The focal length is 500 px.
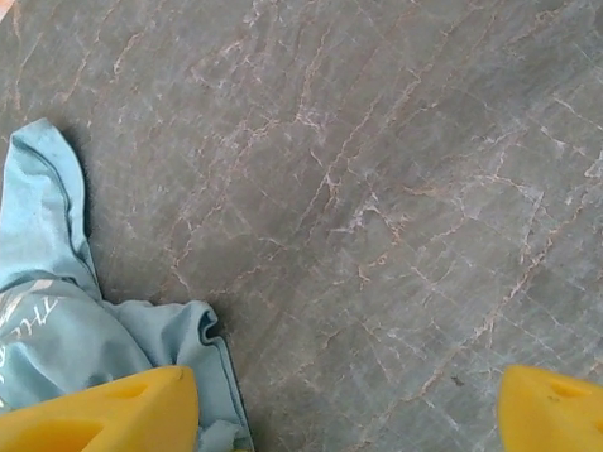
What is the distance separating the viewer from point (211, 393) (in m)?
0.340

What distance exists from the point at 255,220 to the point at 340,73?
0.107 m

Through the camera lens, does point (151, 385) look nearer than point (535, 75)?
Yes

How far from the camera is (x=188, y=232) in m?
0.356

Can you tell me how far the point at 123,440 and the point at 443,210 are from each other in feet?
0.705

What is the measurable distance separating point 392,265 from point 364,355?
0.178 ft

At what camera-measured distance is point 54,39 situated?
44.1cm

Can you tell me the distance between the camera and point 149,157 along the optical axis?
37.7 centimetres

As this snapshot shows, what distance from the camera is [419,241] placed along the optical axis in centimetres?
26.4

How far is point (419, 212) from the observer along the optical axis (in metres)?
0.264

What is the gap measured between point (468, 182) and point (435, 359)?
0.312ft

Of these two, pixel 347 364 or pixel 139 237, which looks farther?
pixel 139 237

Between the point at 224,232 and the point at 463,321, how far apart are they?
6.55 inches

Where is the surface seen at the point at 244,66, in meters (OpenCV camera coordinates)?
(-0.038, -0.106, 0.328)

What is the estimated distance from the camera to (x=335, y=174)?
291 millimetres

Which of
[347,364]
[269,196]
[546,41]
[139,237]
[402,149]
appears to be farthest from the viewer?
[139,237]

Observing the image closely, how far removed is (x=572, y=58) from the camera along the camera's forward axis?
22.1cm

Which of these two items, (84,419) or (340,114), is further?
(340,114)

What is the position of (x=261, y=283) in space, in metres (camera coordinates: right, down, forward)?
(-0.025, 0.037, 0.322)

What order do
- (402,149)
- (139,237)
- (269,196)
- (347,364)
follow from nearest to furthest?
(402,149)
(347,364)
(269,196)
(139,237)

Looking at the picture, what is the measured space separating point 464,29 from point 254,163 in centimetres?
15.2

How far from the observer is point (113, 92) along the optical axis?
1.312 ft

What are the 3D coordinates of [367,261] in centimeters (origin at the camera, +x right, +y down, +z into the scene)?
(3.8, 2.0, 28.1)
